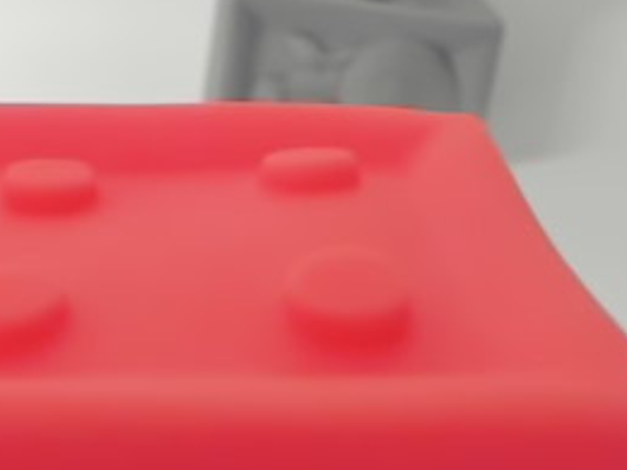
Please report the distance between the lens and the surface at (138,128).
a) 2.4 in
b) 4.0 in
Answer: b
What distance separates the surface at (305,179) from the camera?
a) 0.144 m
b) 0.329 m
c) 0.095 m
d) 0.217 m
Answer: c
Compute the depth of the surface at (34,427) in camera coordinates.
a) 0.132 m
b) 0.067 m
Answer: b
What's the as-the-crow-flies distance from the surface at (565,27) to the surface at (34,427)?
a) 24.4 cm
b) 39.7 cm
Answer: a
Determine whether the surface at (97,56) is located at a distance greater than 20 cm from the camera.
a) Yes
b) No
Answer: a
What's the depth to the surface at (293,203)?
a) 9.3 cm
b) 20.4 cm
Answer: a
